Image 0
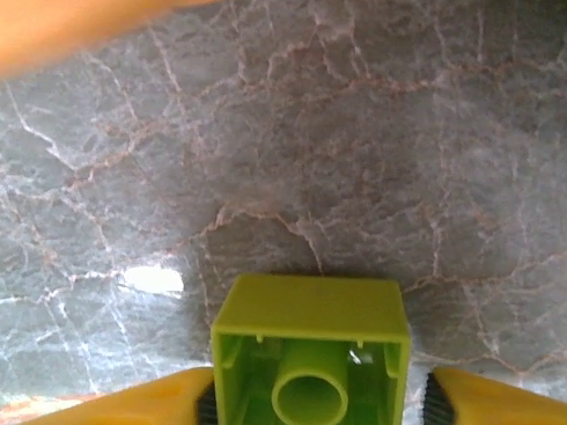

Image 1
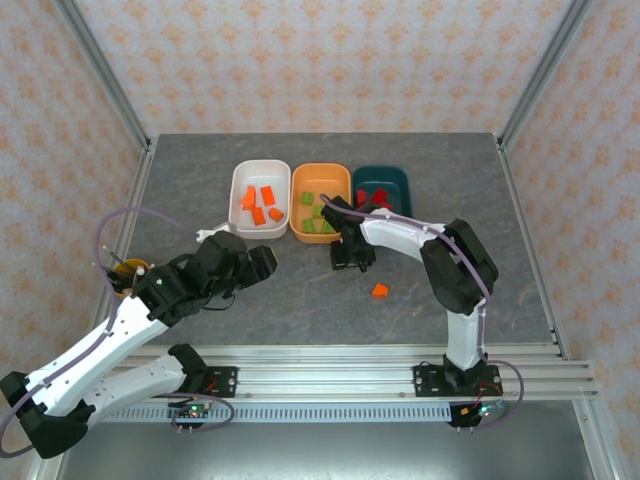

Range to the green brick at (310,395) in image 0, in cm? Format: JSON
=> {"result_cm": 8.3}
